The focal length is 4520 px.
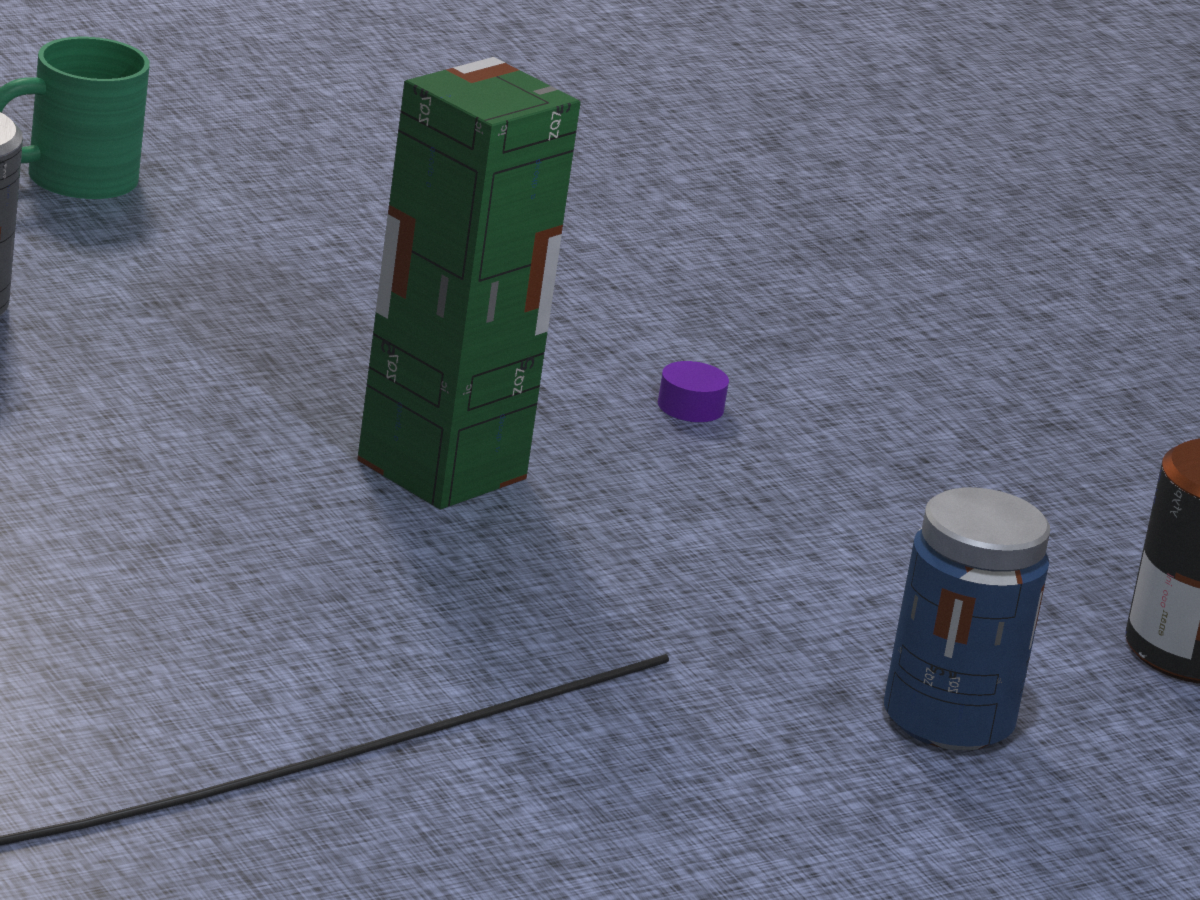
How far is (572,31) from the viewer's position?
3.021 metres

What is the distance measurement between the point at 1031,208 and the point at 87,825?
39.06 inches

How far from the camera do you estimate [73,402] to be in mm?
2449

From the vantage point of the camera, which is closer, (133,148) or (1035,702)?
(1035,702)

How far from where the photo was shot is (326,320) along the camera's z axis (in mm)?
2580

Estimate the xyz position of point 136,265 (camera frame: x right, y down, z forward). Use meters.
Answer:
(-0.268, -0.107, 2.611)

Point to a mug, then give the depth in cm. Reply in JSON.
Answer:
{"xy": [85, 116], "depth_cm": 265.8}

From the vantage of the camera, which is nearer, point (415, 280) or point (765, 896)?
point (765, 896)

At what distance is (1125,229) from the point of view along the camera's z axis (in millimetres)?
2851

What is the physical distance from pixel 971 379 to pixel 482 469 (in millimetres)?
358

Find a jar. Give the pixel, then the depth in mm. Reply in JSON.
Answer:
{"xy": [968, 618], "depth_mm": 2204}

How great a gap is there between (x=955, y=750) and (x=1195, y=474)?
19.7cm

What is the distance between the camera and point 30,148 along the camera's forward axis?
268.0cm

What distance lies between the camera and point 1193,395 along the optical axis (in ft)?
8.685

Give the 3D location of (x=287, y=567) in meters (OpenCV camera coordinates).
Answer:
(-0.160, 0.060, 2.318)

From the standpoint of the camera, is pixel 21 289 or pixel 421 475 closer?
pixel 421 475

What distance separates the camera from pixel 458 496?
2401 mm

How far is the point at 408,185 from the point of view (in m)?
2.349

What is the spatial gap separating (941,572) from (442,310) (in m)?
0.321
